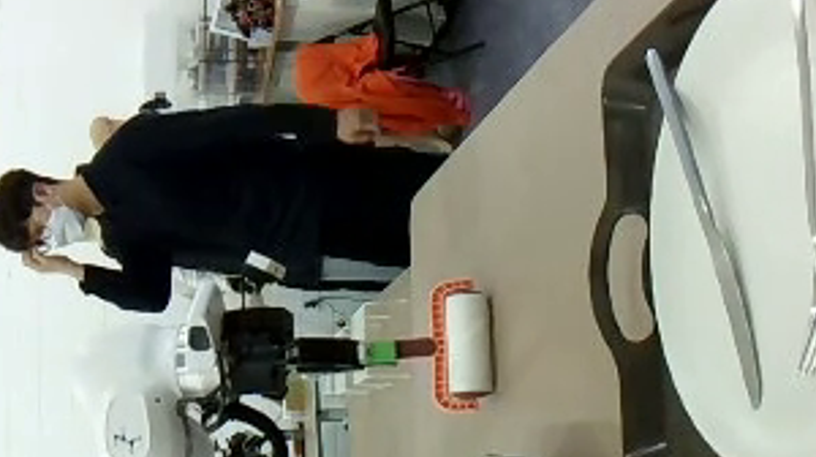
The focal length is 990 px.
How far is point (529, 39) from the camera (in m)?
3.263
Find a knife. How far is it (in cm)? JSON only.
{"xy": [727, 278], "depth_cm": 51.9}
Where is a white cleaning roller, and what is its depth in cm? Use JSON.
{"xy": [469, 306], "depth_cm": 100.2}
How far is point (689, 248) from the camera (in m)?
0.564
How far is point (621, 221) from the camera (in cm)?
70.1
